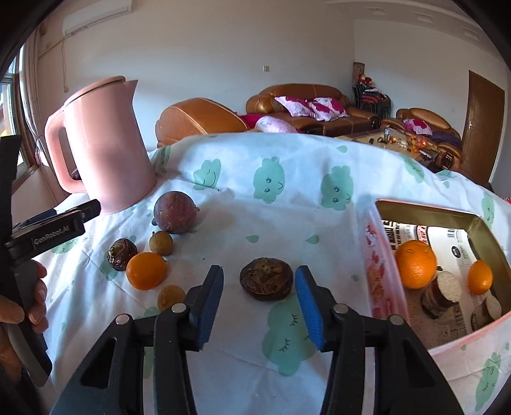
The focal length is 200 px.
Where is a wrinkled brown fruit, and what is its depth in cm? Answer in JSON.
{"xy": [266, 278], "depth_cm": 14.4}
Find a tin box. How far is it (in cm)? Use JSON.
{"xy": [380, 262], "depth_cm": 13.1}
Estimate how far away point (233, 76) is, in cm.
197.6
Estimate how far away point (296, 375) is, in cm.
9.9
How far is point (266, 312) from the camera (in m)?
0.141
